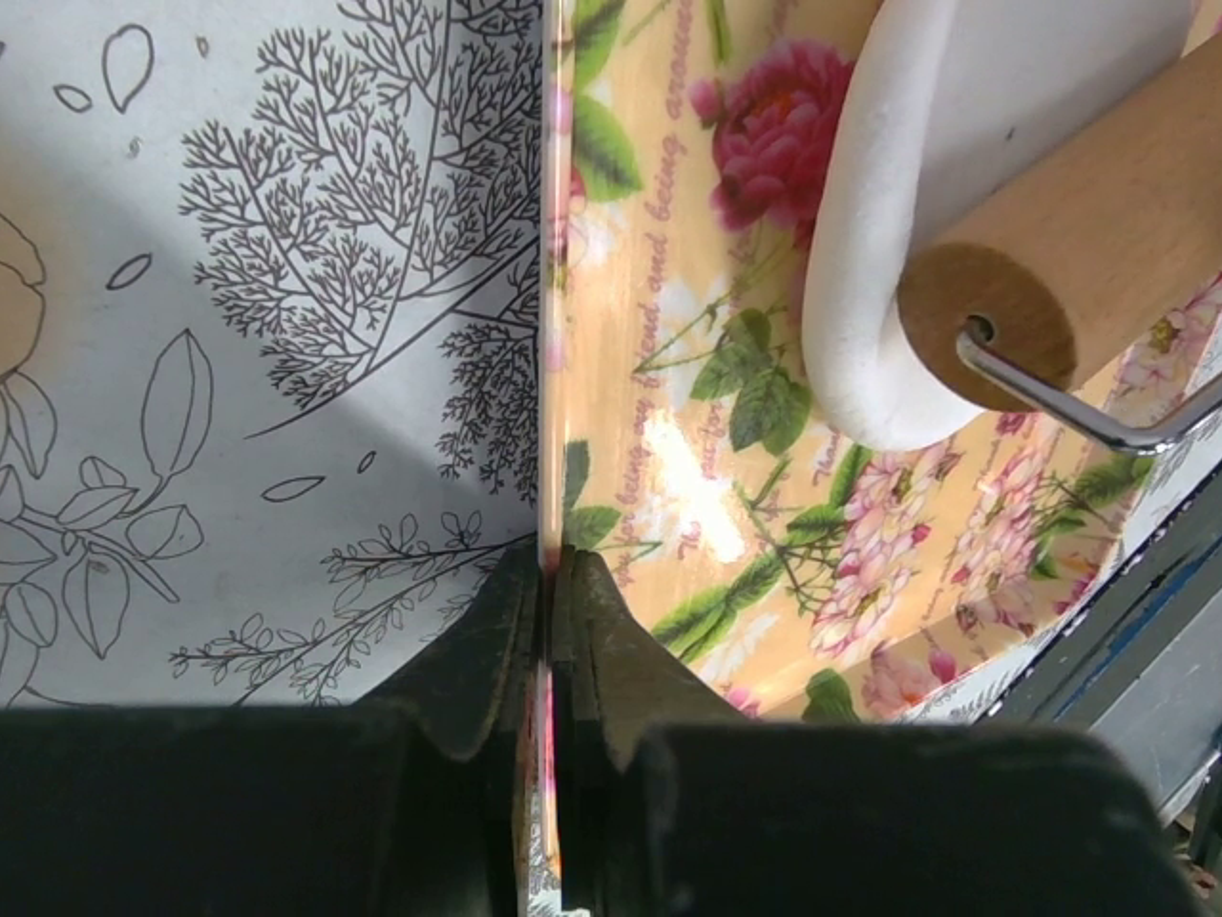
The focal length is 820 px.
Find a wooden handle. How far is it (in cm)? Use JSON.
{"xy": [1087, 249], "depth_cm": 11.1}
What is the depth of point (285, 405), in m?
0.113
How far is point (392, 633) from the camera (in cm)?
14.3
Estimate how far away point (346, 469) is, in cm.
12.3
